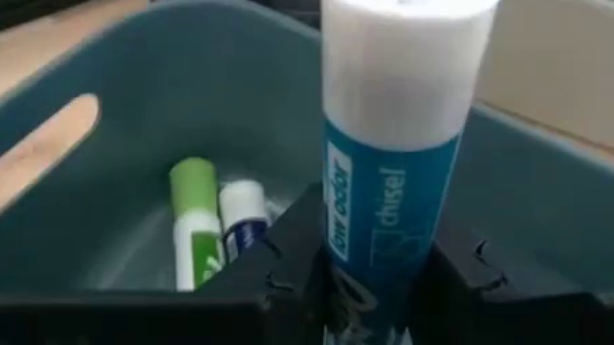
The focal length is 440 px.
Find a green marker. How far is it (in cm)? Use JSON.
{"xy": [191, 173], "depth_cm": 17.2}
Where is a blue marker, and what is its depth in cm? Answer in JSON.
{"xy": [437, 14], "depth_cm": 4.5}
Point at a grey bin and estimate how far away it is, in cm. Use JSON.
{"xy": [200, 71], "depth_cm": 15.7}
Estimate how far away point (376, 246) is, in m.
0.07
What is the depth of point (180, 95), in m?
0.16
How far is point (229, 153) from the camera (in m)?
0.18
